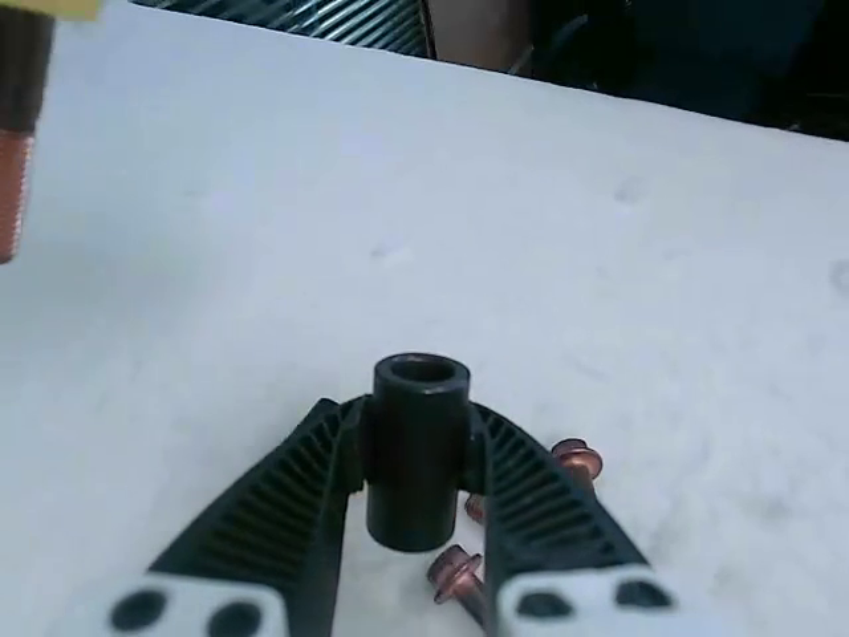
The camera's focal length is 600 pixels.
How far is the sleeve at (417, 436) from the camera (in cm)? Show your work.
Actual size ≈ 4.1 cm
Edges: (394, 548), (434, 354)
Size in the image = √((434 - 394)² + (548 - 354)²) = 198 px
Distance = focal length × actual size / size in the image = 600 × 4.1 / 198 = 12.4 cm
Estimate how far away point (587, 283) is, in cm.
30.2
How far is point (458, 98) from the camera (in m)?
0.433
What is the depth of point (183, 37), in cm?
51.4
